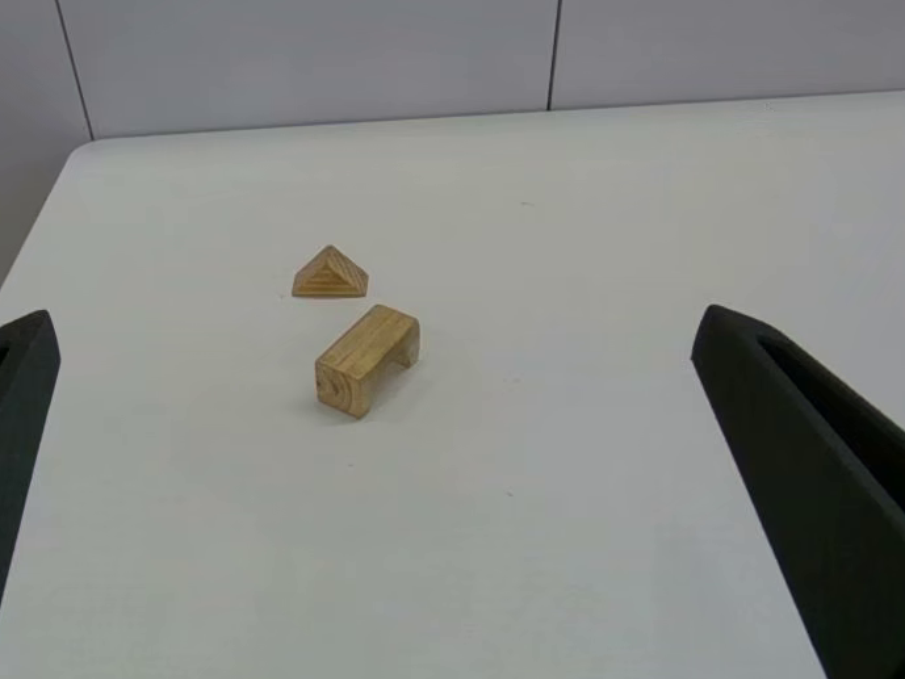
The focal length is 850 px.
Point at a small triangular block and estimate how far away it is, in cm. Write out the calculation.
Location: (329, 279)
Edges: (298, 271), (364, 271)
Span in pixels = 364 - 298 = 66 px
Actual span ≈ 4.2 cm
Depth = focal length · actual span / span in pixels = 850 · 4.2 / 66 = 54.1 cm
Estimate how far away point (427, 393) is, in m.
0.468
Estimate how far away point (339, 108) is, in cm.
72.6
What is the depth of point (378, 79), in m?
0.708
